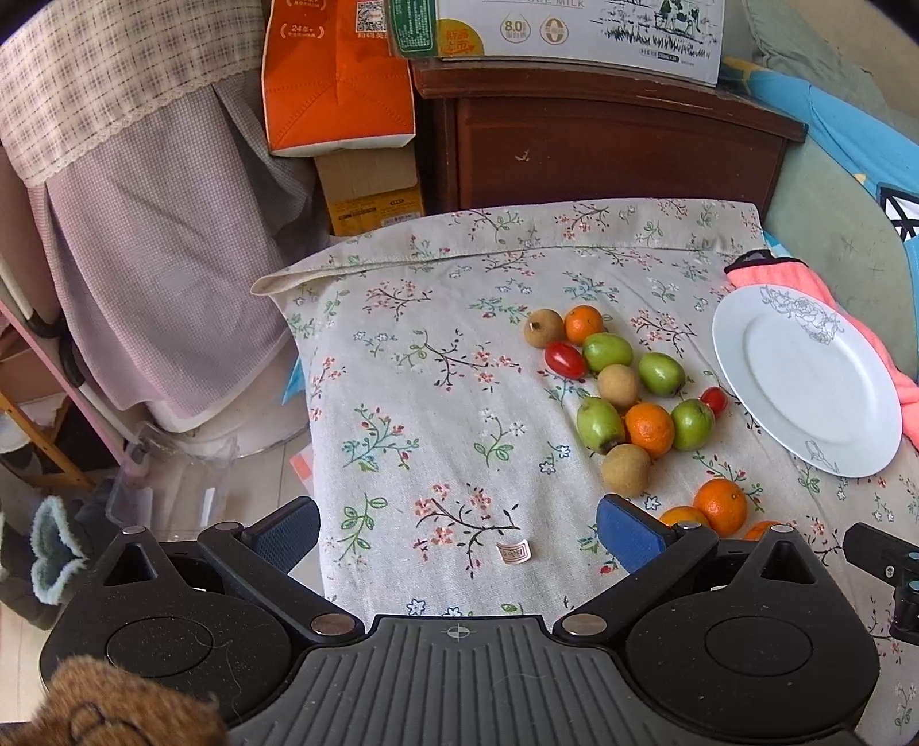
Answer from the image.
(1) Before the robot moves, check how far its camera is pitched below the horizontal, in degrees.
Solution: 47 degrees
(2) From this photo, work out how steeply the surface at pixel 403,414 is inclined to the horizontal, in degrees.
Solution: 0 degrees
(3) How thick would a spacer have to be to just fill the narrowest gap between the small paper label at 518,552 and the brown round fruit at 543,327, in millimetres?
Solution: 140 millimetres
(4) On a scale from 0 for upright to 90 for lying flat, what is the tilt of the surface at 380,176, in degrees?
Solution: 6 degrees
